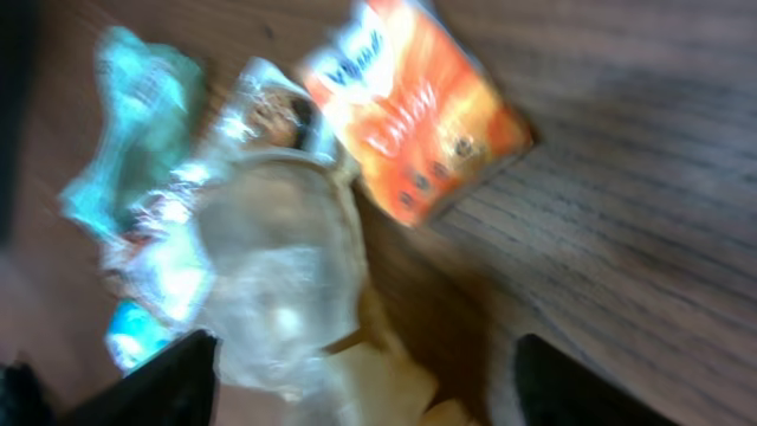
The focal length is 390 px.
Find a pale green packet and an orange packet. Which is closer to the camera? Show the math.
Pale green packet: pixel (148, 76), depth ≈ 20.5 cm
Orange packet: pixel (424, 123), depth ≈ 12.5 cm
Compare the depths: 12.5 < 20.5
Answer: orange packet
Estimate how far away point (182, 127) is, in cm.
21.9
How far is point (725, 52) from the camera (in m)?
0.107
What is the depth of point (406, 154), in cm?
12.9
